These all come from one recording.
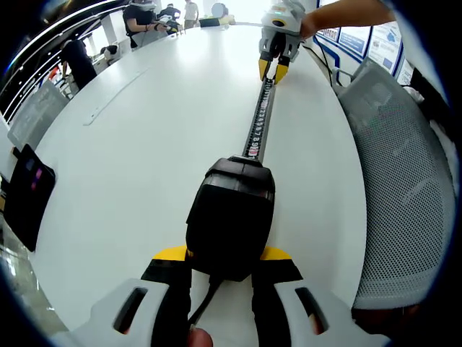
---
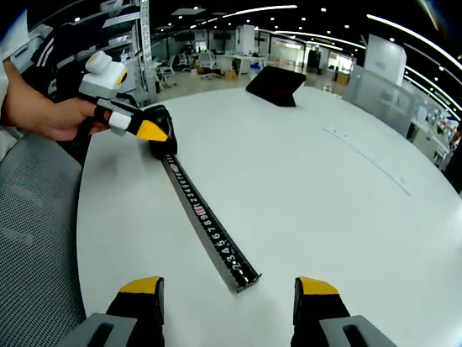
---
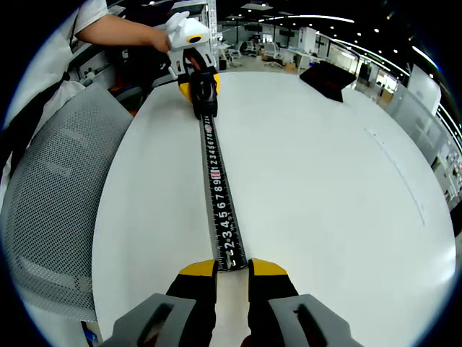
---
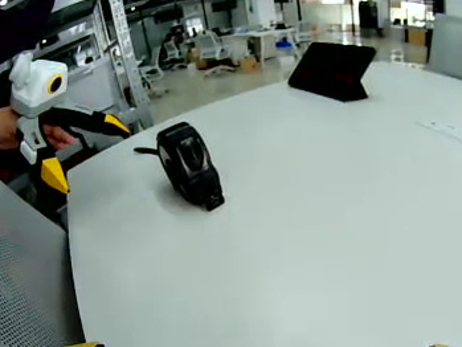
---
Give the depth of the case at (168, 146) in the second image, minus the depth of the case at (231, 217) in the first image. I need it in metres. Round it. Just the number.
0.23
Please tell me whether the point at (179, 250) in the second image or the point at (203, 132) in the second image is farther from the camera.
point at (203, 132) in the second image
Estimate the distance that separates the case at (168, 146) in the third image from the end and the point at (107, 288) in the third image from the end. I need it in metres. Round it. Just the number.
0.24
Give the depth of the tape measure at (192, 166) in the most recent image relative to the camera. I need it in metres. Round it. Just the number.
0.32
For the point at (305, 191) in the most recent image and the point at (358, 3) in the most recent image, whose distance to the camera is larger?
point at (358, 3) in the most recent image
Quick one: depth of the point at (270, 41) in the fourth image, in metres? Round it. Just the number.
4.32
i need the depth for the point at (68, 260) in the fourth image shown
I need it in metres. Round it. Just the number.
0.32
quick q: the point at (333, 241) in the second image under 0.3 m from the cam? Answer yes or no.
yes
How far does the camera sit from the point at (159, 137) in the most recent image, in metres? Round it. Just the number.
0.35
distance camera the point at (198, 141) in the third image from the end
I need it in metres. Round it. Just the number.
0.35
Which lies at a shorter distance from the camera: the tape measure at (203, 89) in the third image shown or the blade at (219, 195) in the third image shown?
blade
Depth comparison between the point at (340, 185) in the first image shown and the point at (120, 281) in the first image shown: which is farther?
point at (340, 185) in the first image shown
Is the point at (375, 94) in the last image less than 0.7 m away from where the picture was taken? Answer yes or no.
yes
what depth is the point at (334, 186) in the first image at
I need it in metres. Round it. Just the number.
0.16
